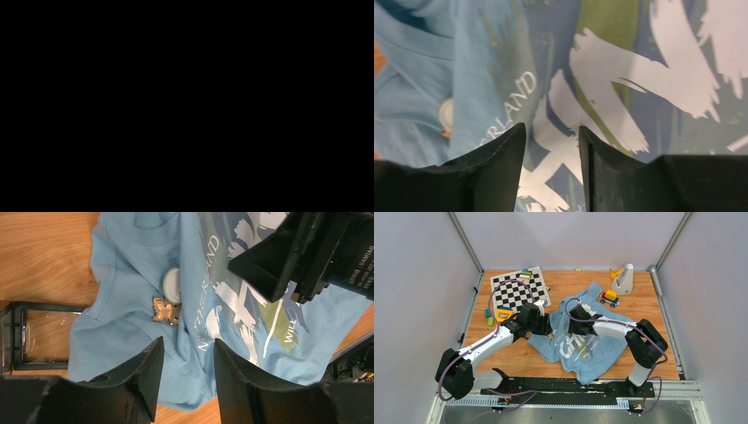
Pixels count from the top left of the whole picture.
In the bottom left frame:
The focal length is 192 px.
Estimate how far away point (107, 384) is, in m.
0.064
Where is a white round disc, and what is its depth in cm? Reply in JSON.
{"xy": [172, 285], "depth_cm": 21.9}
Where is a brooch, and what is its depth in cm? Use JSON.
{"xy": [165, 310], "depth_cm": 23.5}
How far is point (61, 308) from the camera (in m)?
0.193
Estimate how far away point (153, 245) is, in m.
0.217
